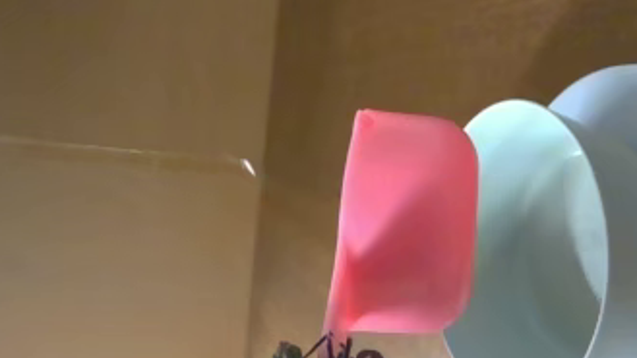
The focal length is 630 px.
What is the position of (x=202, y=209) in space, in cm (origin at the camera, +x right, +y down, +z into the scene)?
(-18.4, 4.9, 101.6)

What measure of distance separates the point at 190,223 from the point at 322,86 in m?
0.37

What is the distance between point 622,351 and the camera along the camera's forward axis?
0.689ft

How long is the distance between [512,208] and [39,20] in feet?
2.74

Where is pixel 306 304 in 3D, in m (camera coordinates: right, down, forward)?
(-0.013, 0.150, 0.764)

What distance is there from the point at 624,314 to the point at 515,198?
0.10 metres

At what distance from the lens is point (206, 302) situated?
3.397 ft

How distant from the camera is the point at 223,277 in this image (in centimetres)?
103.9

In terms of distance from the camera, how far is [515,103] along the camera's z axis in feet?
0.80

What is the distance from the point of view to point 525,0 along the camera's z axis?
381 mm

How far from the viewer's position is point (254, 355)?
994 millimetres

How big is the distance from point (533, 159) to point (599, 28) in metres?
0.10

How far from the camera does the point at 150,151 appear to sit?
98.4 cm

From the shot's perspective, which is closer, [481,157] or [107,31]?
[481,157]

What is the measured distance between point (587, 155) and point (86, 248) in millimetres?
895

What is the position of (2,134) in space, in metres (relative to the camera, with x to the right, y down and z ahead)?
(-0.457, -0.065, 0.925)

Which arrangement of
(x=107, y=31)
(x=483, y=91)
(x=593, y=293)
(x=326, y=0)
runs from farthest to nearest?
(x=107, y=31), (x=326, y=0), (x=483, y=91), (x=593, y=293)

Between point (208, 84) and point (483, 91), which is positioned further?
point (208, 84)

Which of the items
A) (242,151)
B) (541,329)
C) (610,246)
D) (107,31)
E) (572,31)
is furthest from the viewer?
(242,151)

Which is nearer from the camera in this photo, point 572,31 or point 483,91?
point 572,31

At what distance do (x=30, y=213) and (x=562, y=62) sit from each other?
0.83 m

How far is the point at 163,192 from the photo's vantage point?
3.270 feet

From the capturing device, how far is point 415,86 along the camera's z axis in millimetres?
524
